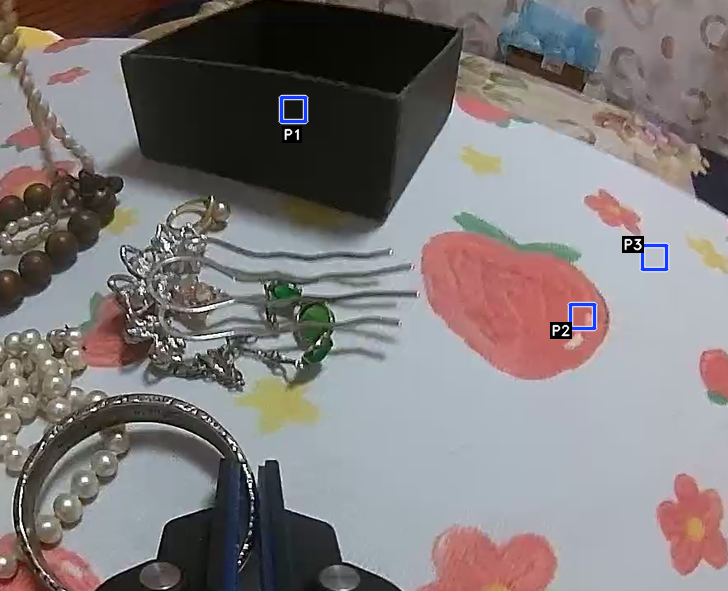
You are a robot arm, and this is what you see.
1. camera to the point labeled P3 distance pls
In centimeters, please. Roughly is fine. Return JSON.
{"answer_cm": 23}
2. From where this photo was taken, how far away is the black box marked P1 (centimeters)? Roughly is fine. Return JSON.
{"answer_cm": 19}
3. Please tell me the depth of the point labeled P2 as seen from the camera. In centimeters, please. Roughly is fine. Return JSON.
{"answer_cm": 19}
